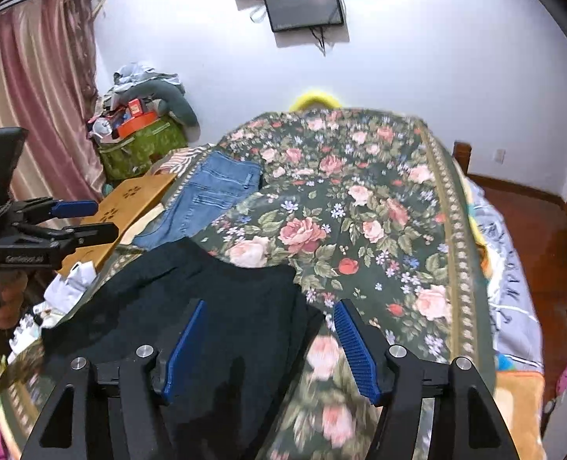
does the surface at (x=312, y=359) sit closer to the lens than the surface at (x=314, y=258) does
Yes.
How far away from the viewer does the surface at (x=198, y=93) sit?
Looks like 143 cm.
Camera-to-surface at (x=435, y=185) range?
About 39 cm.
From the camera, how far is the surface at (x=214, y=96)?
Its depth is about 143 cm.
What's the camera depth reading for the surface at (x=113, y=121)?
Somewhere near 135 cm.
